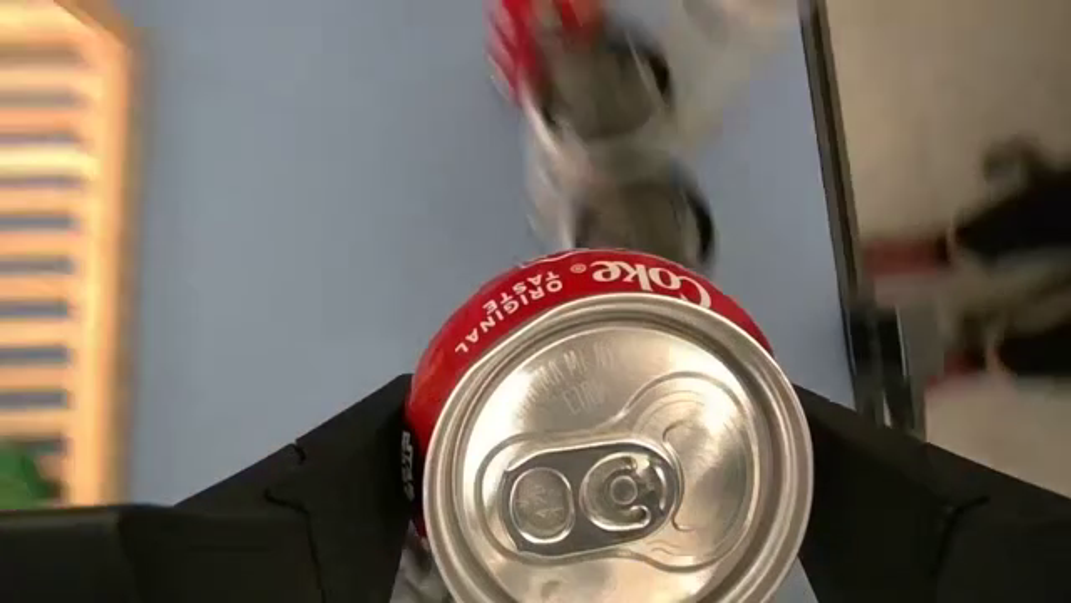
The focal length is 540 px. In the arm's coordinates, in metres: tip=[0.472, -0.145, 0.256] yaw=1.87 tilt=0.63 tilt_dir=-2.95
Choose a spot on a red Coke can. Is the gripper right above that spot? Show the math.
Red Coke can: at (609, 439)
Spot straight below the gripper: (590, 401)
Gap right in the image ~ -0.004 m
Gap up in the image ~ -0.008 m
Image right, in the arm's axes = (cos(yaw), sin(yaw)) = (cos(1.87), sin(1.87)) = (-0.295, 0.956)
Image up, in the arm's axes = (-sin(yaw), cos(yaw)) = (-0.956, -0.295)
Move = gap right * image right + gap up * image up = -0.004 * (-0.295, 0.956) + (-0.008) * (-0.956, -0.295) = (0.009, -0.001) m
Goal = tip + move = (0.472, -0.145) + (0.009, -0.001) = (0.481, -0.146) m
Distance to move = sqrt(0.009**2 + (-0.001)**2) = 0.009 m
Lined up (within 0.02 m)? 0.009 < 0.02, so yes
